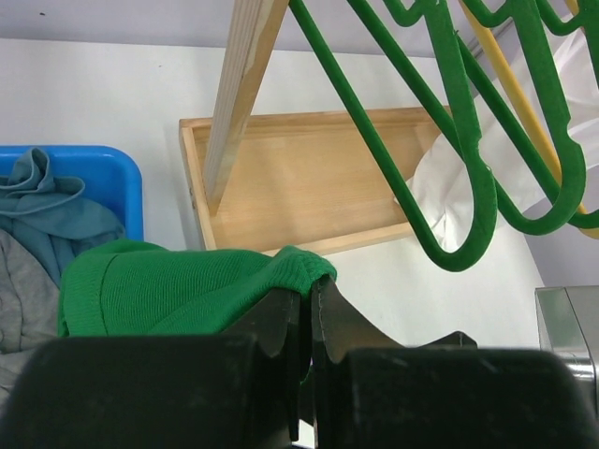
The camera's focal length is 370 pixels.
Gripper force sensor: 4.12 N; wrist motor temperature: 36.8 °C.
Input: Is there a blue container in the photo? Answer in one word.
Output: Yes
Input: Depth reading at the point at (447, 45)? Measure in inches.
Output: Roughly 6.5 inches from the viewpoint.
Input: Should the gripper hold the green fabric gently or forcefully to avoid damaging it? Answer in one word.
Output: Gently
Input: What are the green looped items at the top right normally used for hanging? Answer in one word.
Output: Clothes
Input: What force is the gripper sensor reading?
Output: The gripper force sensor reads 4.12 N.
